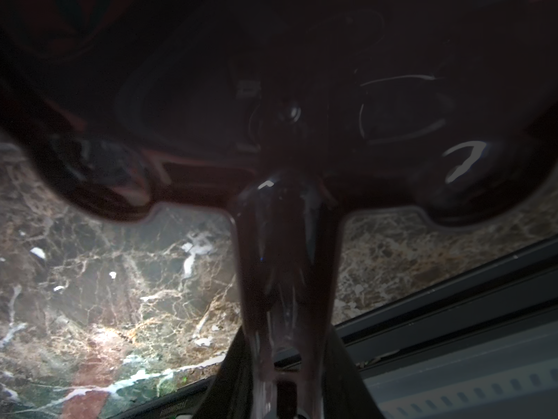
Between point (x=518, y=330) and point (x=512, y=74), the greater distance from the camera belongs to point (x=518, y=330).
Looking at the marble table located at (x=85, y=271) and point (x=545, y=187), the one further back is the marble table located at (x=85, y=271).
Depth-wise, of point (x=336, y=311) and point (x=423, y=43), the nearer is point (x=423, y=43).
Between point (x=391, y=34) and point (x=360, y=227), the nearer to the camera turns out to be point (x=391, y=34).
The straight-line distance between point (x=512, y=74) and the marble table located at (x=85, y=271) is 7.9 inches.
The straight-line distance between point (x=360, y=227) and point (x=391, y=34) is 2.6 inches.
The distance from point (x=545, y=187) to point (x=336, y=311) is 4.1 inches.
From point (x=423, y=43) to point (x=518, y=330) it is 6.0 inches.
